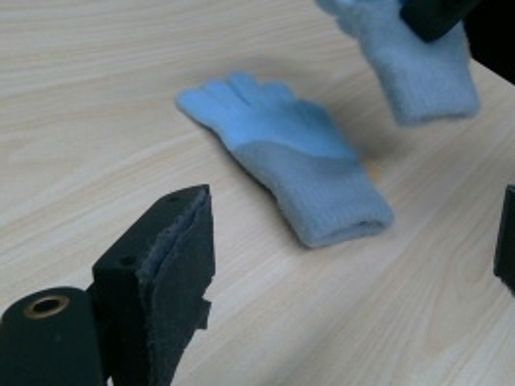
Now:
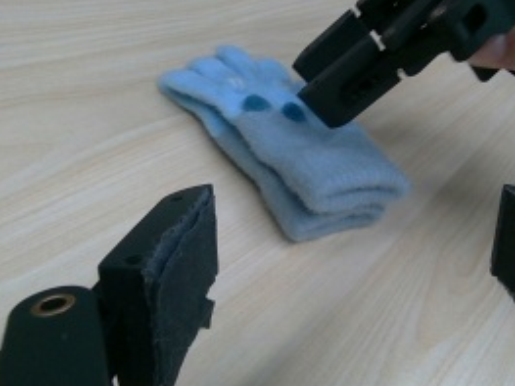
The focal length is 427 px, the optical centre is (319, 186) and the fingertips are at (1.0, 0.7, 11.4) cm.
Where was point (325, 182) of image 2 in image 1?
[333, 190]
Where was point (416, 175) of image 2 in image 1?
[424, 185]
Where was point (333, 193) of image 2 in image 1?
[343, 199]
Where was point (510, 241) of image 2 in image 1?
[514, 242]
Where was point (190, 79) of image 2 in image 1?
[204, 99]
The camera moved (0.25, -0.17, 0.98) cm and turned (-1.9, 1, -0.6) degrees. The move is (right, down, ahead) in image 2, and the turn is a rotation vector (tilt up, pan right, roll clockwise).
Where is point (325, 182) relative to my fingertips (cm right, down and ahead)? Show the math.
In image 1: (333, 190)
Lens distortion: small
Without the rotation = (333, 190) rotated by (1.9, -1, 0.6) degrees = (326, 176)
Shift in y = 176 − 182 = -6 px, too small to triangulate
Depth ≈ 17.9 cm
Right of the camera = (x − centre x) × depth / focal length = (325 − 319) × 17.9 / 427 = 0.3 cm
Down from the camera = (y − centre y) × depth / focal length = (182 − 186) × 17.9 / 427 = -0.2 cm
Offset = (right, down, depth) − fingertips = (0.3, -0.2, 17.9) − (1.0, 0.7, 11.4) = (-0.7, -0.9, 6.5) cm
Is that point where the fingertips would close? no
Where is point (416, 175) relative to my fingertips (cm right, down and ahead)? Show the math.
In image 1: (424, 185)
Lens distortion: small
Without the rotation = (424, 185) rotated by (1.9, -1, 0.6) degrees = (416, 172)
Shift in y = 172 − 175 = -3 px, too small to triangulate
Depth ≈ 25.7 cm
Right of the camera = (x − centre x) × depth / focal length = (416 − 319) × 25.7 / 427 = 5.8 cm
Down from the camera = (y − centre y) × depth / focal length = (175 − 186) × 25.7 / 427 = -0.7 cm
Offset = (right, down, depth) − fingertips = (5.8, -0.7, 25.7) − (1.0, 0.7, 11.4) = (4.8, -1.4, 14.3) cm
Is that point where the fingertips would close? no
